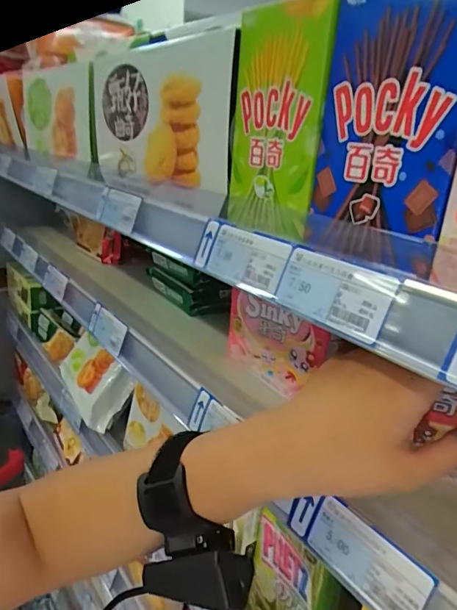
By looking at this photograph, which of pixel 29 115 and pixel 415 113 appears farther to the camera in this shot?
pixel 29 115

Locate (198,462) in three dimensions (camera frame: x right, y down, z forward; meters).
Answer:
(-0.019, 0.099, 0.290)

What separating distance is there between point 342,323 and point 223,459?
0.112 meters

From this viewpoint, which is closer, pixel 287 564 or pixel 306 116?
pixel 306 116

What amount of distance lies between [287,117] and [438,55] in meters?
0.098

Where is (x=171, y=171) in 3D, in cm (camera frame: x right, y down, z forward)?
(-5.2, -12.1, 42.1)

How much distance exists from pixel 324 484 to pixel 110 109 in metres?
0.450

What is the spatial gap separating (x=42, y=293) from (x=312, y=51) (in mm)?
894

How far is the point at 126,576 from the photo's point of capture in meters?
0.690

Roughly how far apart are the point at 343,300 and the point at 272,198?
0.318 ft

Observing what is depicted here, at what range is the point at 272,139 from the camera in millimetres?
304

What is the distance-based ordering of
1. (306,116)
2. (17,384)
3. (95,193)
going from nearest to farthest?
1. (306,116)
2. (95,193)
3. (17,384)

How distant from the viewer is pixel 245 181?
0.339 metres

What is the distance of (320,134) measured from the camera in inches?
10.65

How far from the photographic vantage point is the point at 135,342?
51.0cm

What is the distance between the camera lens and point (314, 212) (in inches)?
11.14

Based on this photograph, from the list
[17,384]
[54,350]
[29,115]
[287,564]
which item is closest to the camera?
[287,564]

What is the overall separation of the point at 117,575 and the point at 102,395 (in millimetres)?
275

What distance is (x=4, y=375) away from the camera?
1289mm

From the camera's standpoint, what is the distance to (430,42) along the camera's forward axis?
0.210 meters

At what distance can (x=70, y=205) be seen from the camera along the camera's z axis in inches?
24.53

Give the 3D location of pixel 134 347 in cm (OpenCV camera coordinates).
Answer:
(-10.3, 4.7, 51.1)

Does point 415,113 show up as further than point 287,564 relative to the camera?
No
